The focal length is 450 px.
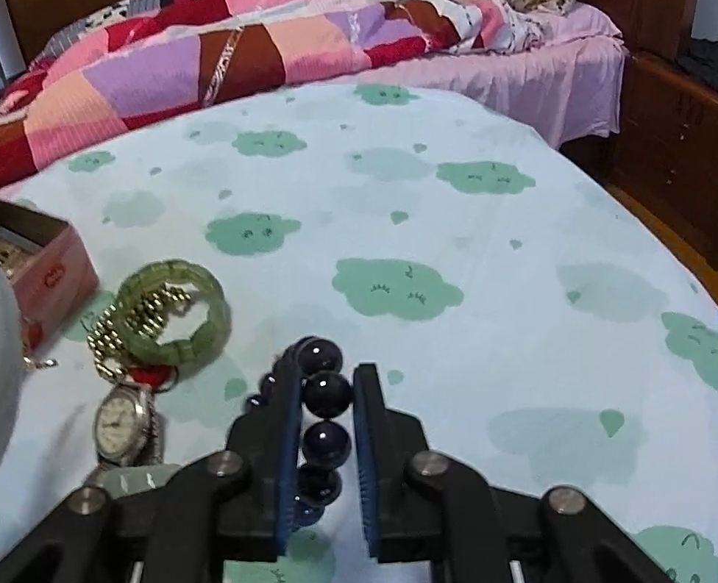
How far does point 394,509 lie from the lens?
73mm

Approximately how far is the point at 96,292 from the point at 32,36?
10.736ft

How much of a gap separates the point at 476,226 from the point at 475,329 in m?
0.080

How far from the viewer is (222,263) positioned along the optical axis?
0.268m

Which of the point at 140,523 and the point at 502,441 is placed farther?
the point at 502,441

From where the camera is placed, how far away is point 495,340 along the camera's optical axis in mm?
209

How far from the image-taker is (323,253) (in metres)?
0.265

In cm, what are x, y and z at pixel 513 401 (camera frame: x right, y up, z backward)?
(6.7, -4.8, -18.4)

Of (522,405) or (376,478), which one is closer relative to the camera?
(376,478)

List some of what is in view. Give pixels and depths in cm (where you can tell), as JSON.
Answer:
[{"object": "dark purple bead bracelet", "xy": [325, 435]}, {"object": "wristwatch", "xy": [119, 420], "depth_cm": 17.2}, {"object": "gold bead chain", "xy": [107, 342]}, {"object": "patchwork quilt", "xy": [262, 42], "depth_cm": 83.8}, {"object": "round table", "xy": [483, 218], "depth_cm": 27.2}, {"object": "wooden nightstand", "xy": [704, 145]}]

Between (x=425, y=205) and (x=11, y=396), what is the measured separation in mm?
255

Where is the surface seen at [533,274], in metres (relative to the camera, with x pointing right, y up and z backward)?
(0.096, 0.008, -0.235)

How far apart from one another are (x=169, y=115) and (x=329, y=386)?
0.839m

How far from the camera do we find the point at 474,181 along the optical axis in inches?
11.84

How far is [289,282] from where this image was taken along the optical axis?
251 mm

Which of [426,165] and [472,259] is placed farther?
[426,165]

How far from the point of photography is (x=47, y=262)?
0.218 metres

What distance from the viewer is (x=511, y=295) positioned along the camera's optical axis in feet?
0.746
